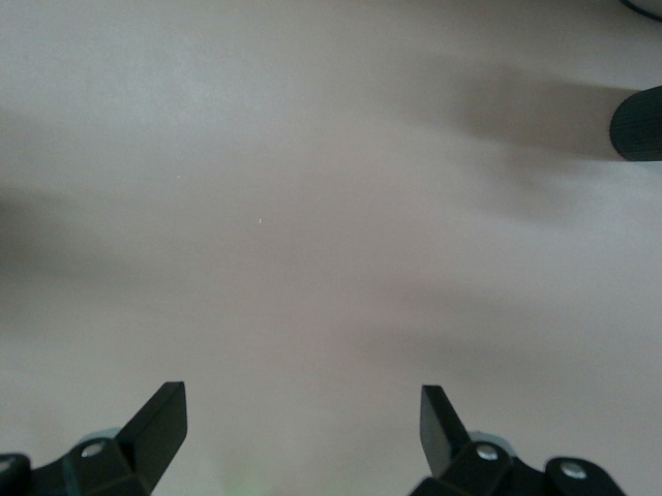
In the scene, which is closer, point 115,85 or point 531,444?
point 115,85

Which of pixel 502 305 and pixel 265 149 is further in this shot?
pixel 502 305

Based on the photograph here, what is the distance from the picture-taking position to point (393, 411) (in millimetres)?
636

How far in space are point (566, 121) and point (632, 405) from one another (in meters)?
0.463

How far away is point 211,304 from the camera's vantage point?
60.2cm

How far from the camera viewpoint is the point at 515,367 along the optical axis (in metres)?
0.622

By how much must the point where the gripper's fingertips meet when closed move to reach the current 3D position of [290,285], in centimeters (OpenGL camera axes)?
(-5.4, 0.6, -43.4)

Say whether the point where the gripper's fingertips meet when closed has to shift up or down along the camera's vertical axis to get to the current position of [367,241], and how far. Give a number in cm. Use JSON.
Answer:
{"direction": "up", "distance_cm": 7.2}

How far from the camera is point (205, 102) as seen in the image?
54.7 cm

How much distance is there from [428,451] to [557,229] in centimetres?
54.3

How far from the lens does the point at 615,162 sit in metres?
0.564

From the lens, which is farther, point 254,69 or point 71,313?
point 71,313

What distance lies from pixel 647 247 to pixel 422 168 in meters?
0.357

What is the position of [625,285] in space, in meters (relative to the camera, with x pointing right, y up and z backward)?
(0.440, -0.055, -0.598)

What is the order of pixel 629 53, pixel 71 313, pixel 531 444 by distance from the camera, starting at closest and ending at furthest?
pixel 629 53 < pixel 71 313 < pixel 531 444

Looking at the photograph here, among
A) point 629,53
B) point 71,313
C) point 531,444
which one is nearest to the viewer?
point 629,53

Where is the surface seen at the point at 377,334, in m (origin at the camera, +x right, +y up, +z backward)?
(0.066, -0.129, -0.611)

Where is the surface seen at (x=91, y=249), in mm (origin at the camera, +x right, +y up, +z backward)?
(-357, 0, -585)

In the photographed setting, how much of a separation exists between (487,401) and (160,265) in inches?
21.57

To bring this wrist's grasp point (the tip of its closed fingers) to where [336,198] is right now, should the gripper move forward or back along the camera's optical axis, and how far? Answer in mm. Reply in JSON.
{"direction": "forward", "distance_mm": 409}

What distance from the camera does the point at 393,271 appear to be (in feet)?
1.946

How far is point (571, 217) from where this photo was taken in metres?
0.579

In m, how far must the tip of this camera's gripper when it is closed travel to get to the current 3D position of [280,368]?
0.480

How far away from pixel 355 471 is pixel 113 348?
0.435 metres

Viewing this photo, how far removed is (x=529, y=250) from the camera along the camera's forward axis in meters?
0.587

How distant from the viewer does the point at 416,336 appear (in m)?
0.612

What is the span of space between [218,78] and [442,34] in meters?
0.306
